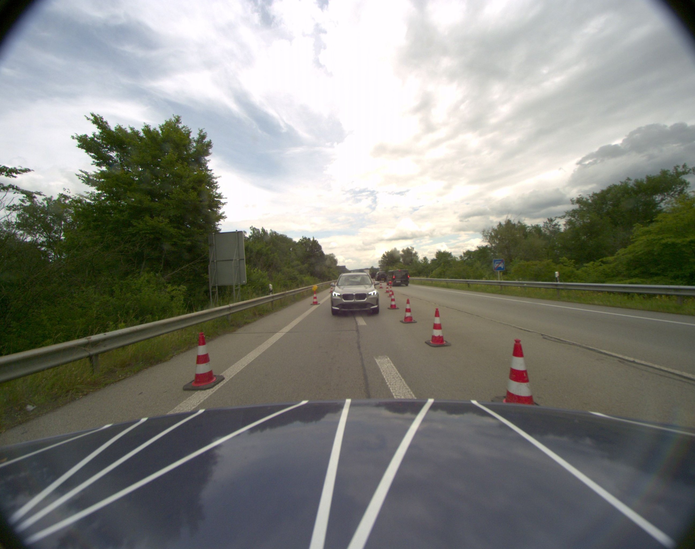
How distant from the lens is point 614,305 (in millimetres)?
9925

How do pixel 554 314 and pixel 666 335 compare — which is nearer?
pixel 666 335

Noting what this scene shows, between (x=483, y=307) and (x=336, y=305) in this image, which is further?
(x=483, y=307)

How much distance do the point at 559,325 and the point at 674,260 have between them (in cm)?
1261

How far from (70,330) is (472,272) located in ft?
96.6

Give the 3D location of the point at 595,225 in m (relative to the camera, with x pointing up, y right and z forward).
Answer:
(9.80, 46.56, 46.04)

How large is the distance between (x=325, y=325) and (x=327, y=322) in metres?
0.46

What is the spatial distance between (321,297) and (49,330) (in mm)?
13947

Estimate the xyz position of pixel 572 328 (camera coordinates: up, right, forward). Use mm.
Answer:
(-1385, 6027, 6586)

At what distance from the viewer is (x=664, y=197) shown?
4787 cm

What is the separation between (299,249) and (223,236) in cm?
3227

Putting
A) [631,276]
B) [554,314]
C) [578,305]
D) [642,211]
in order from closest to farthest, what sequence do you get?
[554,314], [578,305], [631,276], [642,211]

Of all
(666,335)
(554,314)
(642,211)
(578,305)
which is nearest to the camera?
(666,335)

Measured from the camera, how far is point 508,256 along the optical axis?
1562 inches

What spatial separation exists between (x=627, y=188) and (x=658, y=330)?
6740 centimetres

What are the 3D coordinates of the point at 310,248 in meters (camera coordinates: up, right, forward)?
(5.19, -7.09, 44.82)

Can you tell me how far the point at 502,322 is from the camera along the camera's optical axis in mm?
7669

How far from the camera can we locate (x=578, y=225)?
4800cm

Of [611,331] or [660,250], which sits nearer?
[611,331]

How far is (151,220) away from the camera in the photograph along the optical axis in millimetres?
10074

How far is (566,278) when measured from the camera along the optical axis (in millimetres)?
16708

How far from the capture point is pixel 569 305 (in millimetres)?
10191

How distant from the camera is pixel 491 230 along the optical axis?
40.7m
